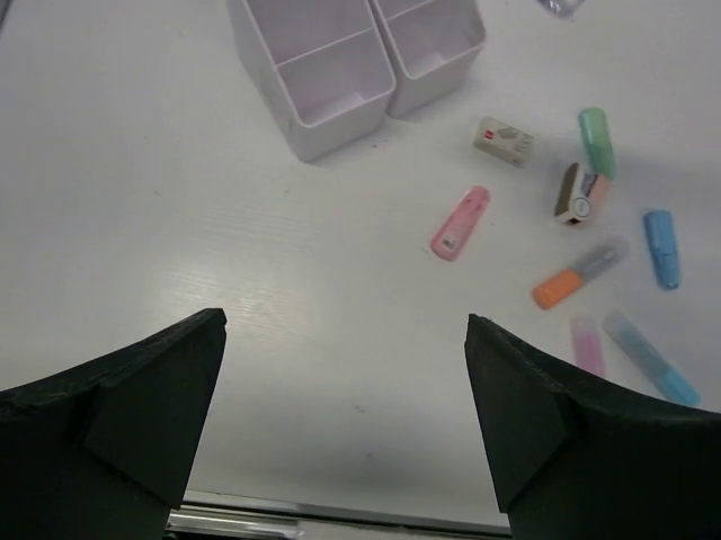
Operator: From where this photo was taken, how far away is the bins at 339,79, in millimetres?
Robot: ~405 mm
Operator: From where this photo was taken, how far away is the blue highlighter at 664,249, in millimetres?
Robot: ~458 mm
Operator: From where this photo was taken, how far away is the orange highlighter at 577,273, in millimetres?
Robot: ~436 mm
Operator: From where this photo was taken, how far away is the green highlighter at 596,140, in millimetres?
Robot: ~473 mm
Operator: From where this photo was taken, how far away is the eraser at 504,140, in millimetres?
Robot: ~449 mm
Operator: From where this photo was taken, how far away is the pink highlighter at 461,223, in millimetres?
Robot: ~430 mm
